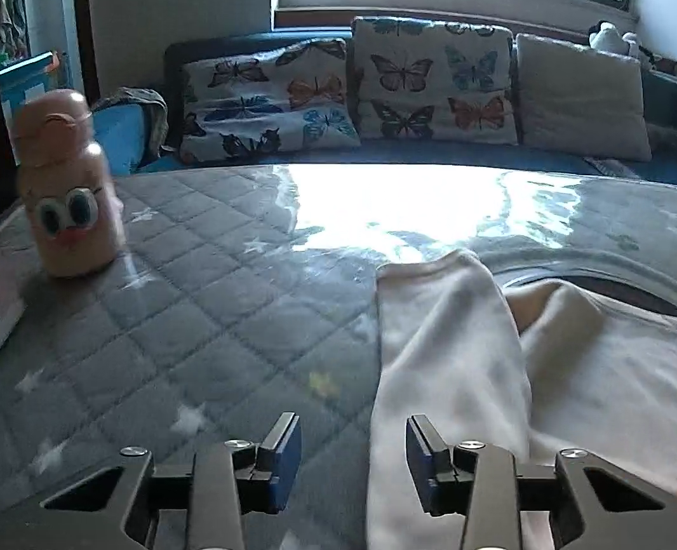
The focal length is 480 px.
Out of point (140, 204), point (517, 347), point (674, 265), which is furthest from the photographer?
point (140, 204)

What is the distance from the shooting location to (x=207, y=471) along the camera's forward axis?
3.37 inches

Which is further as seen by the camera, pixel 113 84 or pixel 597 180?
pixel 113 84

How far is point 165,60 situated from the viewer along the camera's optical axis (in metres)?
1.67

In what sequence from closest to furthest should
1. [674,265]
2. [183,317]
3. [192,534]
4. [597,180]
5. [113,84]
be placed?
[192,534], [183,317], [674,265], [597,180], [113,84]

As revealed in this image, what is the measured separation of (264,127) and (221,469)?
155.7 centimetres

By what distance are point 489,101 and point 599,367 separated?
5.303 feet

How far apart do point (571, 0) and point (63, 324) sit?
9.692 feet

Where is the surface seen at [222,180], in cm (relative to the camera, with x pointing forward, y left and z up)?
(52.5, 13.3, 10.9)

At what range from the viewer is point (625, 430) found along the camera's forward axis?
0.769 ft

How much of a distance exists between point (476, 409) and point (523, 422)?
25 millimetres

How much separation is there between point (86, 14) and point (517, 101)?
73.60 inches

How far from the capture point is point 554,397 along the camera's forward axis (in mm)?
258

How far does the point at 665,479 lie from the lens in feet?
0.65

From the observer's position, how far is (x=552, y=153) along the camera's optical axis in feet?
5.44

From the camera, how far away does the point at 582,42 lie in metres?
2.04

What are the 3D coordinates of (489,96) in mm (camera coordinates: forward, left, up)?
(1660, -571, 693)

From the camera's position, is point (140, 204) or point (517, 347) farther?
point (140, 204)

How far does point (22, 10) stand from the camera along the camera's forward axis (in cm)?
276.7

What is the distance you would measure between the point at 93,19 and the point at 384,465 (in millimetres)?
2171

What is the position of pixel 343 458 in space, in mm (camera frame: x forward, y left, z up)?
(230, -2, -94)

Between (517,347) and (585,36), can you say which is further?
(585,36)

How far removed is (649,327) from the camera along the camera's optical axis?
1.023ft
